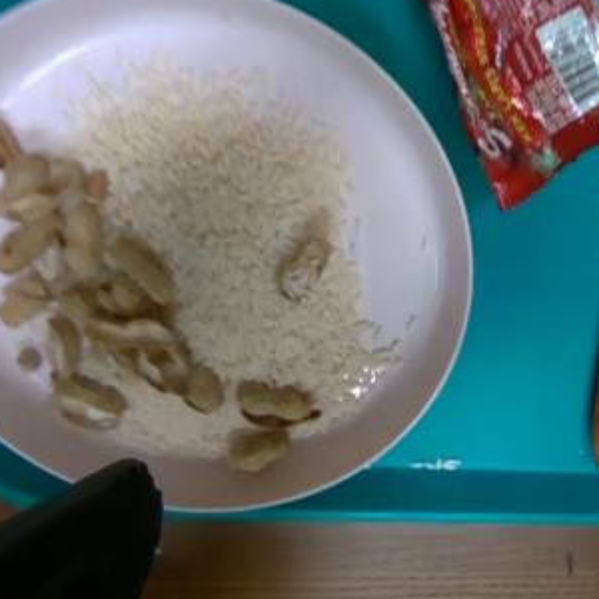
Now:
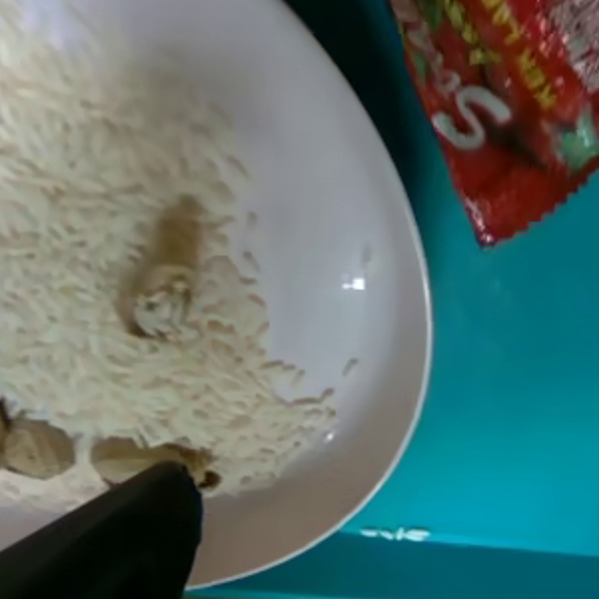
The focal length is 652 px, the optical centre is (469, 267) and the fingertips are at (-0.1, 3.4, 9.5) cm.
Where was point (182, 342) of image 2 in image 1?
[309, 304]
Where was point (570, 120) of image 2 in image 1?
[540, 148]
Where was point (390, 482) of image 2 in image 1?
[433, 407]
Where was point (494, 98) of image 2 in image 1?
[503, 135]
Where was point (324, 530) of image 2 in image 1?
[387, 444]
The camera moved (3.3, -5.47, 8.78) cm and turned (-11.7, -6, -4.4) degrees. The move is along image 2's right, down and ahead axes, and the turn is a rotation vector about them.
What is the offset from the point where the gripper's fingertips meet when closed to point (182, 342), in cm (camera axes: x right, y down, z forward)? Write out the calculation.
In image 1: (309, 304)
Lens distortion: small
With the camera's turn undone = (309, 304) rotated by (11.7, 6, 4.4) degrees = (381, 161)
Disparity in x = 381 - 182 = 199 px
Pixels from centre = 381 - 469 = -88 px
Depth = (focal length * move right - pixels from centre * move ahead) / disparity = (652 * 3.3 - (-88) * 8.78) / 199 = (2151.6 - (-772.64)) / 199 = 2924.24 / 199 = 14.7 cm
Right of the camera = (x - centre x) * depth / focal length = (182 - 469) * 14.7 / 652 = -6.5 cm
Down from the camera = (y - centre y) * depth / focal length = (342 - 267) * 14.7 / 652 = 1.7 cm
Offset = (right, down, depth) - fingertips = (-6.5, 1.7, 14.7) - (-0.1, 3.4, 9.5) = (-6.4, -1.7, 5.2) cm
Between the fingers? no
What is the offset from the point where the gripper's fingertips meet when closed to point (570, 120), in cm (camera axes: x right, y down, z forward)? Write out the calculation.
In image 1: (540, 148)
Lens distortion: small
With the camera's turn undone = (540, 148) rotated by (11.7, 6, 4.4) degrees = (632, 9)
Disparity in y = 9 - 120 = -111 px
Pixels from centre = 9 - 267 = -258 px
Depth = (focal length * move down - pixels from centre * move ahead) / disparity = (652 * (-5.47) - (-258) * 8.78) / (-111) = (-3566.44 - (-2265.24)) / (-111) = -1301.2 / (-111) = 11.7 cm
Right of the camera = (x - centre x) * depth / focal length = (570 - 469) * 11.7 / 652 = 1.8 cm
Down from the camera = (y - centre y) * depth / focal length = (120 - 267) * 11.7 / 652 = -2.6 cm
Offset = (right, down, depth) - fingertips = (1.8, -2.6, 11.7) - (-0.1, 3.4, 9.5) = (1.9, -6.0, 2.2) cm
Between the fingers? no
